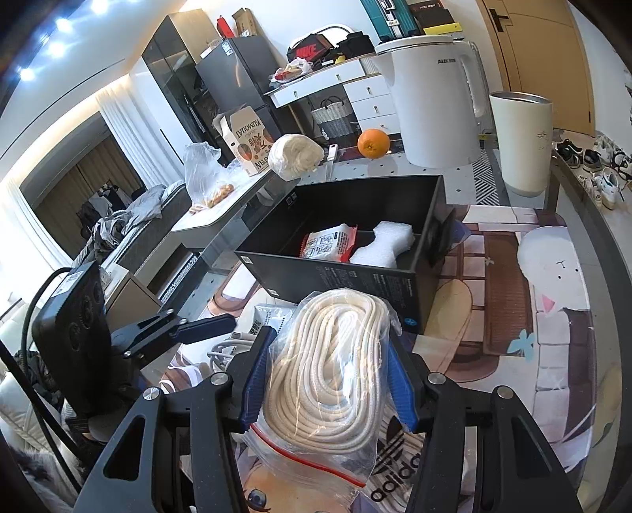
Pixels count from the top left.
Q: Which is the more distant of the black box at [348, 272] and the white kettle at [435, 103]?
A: the white kettle
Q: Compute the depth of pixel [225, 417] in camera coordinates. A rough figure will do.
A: around 0.06 metres
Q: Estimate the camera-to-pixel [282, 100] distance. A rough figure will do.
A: around 1.61 metres
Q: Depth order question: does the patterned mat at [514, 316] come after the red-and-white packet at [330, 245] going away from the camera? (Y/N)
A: N
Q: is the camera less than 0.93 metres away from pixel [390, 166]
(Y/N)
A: Y
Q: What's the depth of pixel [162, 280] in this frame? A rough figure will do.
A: around 1.49 metres
